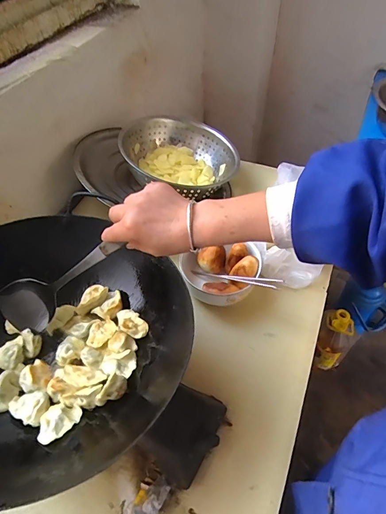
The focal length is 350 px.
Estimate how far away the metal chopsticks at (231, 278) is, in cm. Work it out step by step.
Edge pixels: (193, 274), (283, 283)
Physical size: about 19.6 cm
Apparent size = sqrt((283 - 193)^2 + (283 - 274)^2) = 90 px
Depth = focal length * physical size / apparent size = 350 * 19.6 / 90 = 76.2 cm
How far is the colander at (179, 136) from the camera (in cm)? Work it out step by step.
Edge pixels: (117, 138), (238, 168)
Physical size: about 34.1 cm
Apparent size = sqrt((238 - 117)^2 + (168 - 138)^2) = 125 px
Depth = focal length * physical size / apparent size = 350 * 34.1 / 125 = 95.5 cm
